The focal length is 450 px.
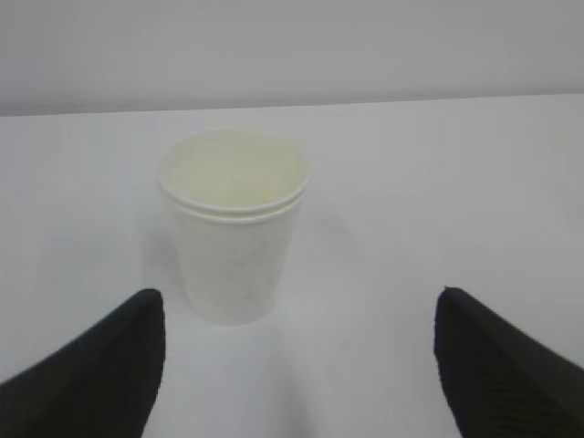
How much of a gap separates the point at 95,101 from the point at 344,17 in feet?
0.83

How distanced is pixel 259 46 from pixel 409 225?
0.23 metres

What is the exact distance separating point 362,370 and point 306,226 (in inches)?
4.48

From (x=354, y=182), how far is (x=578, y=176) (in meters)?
0.22

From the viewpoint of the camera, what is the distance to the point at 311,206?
33.8cm

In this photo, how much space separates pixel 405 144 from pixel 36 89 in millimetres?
343

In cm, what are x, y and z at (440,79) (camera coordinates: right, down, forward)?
(17.2, -14.4, 52.4)

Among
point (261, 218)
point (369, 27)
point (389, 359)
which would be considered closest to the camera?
point (261, 218)

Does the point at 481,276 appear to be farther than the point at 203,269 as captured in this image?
Yes

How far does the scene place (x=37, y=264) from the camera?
263 millimetres

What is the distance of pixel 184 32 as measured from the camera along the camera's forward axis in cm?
40.9

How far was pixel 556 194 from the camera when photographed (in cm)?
38.9

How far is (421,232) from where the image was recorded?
327mm

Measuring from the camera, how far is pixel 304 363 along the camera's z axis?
22.9cm

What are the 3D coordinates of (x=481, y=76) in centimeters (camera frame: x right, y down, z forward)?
(22.5, -15.2, 53.7)

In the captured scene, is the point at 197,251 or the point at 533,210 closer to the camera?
the point at 197,251

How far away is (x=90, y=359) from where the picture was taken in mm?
78

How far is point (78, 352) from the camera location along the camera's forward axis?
80 millimetres

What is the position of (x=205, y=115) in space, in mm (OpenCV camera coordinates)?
(-83, -86, 434)

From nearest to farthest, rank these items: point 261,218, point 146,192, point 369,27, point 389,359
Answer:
1. point 261,218
2. point 389,359
3. point 146,192
4. point 369,27

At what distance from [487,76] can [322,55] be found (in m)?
0.22

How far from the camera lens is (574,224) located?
357mm

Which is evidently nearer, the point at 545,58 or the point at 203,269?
the point at 203,269
